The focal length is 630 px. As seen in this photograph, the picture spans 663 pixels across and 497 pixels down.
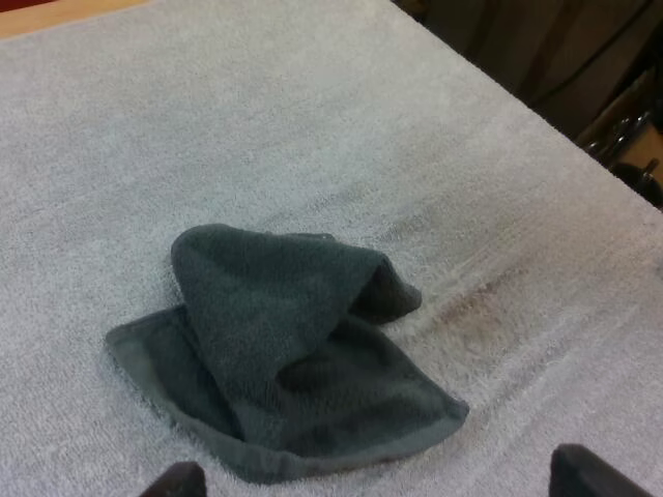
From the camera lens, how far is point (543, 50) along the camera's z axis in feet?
3.947

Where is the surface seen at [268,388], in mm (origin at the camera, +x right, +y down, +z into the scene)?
(-41, 70, 343)

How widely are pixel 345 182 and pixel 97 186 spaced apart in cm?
16.8

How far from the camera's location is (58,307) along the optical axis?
1.141 feet

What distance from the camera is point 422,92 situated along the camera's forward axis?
21.99 inches

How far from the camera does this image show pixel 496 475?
344 mm

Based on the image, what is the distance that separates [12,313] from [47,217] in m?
0.069

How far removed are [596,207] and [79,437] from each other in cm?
40.9

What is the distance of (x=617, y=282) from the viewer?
1.517ft

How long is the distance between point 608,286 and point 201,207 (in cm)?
29.2

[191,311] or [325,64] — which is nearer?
[191,311]

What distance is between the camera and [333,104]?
0.519m

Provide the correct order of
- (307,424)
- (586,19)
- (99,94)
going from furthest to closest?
(586,19)
(99,94)
(307,424)

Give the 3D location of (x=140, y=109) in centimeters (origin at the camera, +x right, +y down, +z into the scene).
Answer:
(-14.9, -10.9, 46.1)

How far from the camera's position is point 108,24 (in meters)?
0.517

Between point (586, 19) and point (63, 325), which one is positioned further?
point (586, 19)

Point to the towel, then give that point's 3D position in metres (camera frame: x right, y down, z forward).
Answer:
(300, 353), at (-0.025, 0.054, 0.361)

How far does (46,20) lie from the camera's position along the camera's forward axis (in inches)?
19.78
